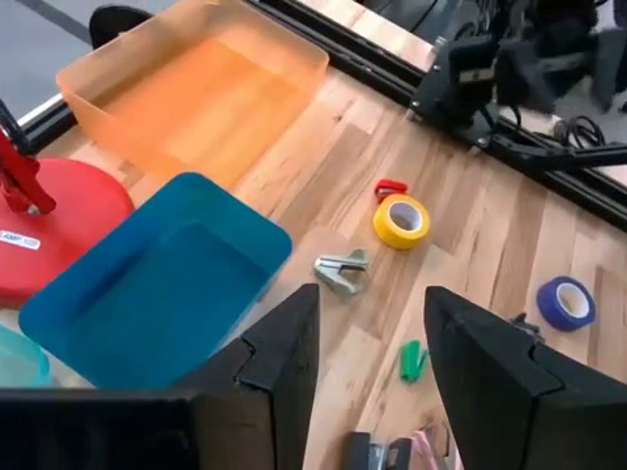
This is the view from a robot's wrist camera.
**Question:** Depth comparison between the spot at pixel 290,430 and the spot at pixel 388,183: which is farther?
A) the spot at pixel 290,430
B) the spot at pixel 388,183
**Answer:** B

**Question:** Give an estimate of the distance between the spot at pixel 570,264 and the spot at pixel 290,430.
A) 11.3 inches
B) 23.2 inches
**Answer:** B

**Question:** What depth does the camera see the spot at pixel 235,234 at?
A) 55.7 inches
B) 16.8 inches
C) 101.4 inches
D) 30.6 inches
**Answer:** B

